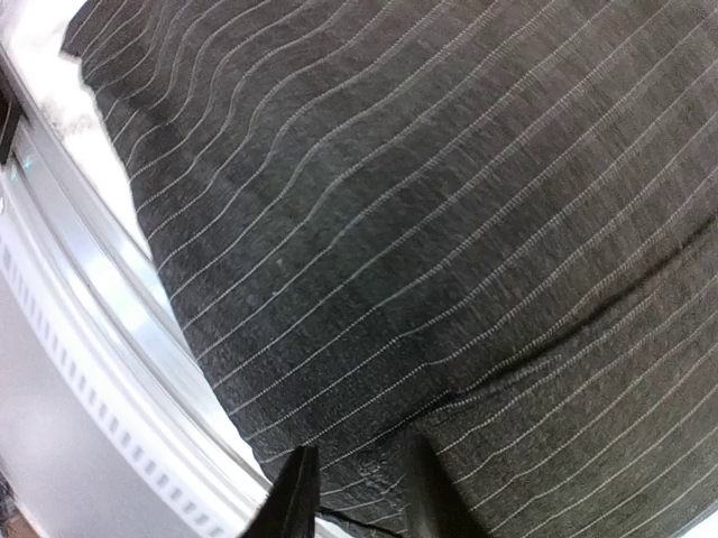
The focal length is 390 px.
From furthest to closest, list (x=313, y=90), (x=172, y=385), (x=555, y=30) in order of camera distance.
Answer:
(x=172, y=385) > (x=313, y=90) > (x=555, y=30)

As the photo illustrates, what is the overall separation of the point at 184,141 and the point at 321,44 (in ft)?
0.199

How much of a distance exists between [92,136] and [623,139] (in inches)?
8.62

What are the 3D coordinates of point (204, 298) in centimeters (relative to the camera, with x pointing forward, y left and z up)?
(12.8, 5.1, -1.1)

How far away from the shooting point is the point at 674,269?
0.280 feet

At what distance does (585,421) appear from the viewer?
0.099 meters

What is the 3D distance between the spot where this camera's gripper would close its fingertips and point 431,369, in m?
0.037

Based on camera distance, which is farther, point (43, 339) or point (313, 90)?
point (43, 339)

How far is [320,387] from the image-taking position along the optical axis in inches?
4.87

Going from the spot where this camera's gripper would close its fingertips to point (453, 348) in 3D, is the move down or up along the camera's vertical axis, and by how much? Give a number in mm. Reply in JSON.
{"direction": "up", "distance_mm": 28}

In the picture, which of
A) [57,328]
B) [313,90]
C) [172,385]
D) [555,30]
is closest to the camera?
[555,30]

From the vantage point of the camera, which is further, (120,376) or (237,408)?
(120,376)

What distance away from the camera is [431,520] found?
63 mm

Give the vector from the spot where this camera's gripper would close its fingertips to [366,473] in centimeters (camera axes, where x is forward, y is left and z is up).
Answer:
(2.9, -0.5, -2.1)

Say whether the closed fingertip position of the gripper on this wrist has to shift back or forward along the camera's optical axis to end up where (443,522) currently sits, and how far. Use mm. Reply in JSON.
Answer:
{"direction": "back", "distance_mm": 36}

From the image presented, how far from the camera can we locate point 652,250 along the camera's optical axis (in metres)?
0.088

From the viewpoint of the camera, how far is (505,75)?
9.8 centimetres

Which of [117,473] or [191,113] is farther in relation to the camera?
[117,473]

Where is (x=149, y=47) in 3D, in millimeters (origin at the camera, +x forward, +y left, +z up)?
(126, 82, 89)

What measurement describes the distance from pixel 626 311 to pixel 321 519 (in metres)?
0.149

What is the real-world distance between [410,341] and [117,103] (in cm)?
14.6

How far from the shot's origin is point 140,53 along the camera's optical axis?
12.7cm

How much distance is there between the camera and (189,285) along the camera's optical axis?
129 mm

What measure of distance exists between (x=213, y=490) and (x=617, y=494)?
181 mm

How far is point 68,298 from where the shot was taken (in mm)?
178

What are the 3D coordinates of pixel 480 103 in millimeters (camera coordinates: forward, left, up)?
(102, -38, 48)

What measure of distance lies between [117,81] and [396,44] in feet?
0.376
